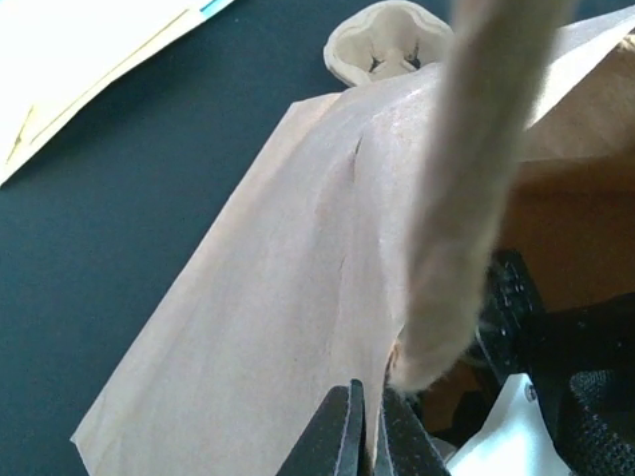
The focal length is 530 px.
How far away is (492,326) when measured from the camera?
18.1 cm

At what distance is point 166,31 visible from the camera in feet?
1.716

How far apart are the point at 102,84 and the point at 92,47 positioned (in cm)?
4.6

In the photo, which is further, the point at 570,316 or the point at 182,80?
the point at 182,80

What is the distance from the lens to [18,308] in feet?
1.541

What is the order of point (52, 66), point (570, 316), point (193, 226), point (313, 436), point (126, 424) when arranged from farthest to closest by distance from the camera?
point (52, 66) > point (193, 226) > point (126, 424) > point (570, 316) > point (313, 436)

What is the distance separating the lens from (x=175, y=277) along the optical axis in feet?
1.483

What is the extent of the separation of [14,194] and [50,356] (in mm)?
178

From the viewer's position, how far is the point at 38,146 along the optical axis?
52.2 centimetres

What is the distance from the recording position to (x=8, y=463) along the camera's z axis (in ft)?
1.349

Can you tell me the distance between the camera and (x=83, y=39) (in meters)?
0.540

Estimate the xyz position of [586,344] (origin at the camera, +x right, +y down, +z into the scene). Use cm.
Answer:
(9.2, 3.6, 17.2)

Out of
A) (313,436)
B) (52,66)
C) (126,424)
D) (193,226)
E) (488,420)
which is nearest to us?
(313,436)

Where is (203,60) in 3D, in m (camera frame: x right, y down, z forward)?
(-0.118, -0.186, 0.559)

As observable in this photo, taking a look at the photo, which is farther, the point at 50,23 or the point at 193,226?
the point at 50,23

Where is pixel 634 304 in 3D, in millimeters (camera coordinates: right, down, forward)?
(107, 22, 168)

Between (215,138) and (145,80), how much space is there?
0.394 feet

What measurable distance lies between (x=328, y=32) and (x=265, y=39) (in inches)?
2.64

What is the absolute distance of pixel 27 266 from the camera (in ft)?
1.597

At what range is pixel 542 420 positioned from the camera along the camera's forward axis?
174 millimetres

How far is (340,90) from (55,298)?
1.039 feet

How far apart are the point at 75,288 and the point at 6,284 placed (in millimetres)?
68
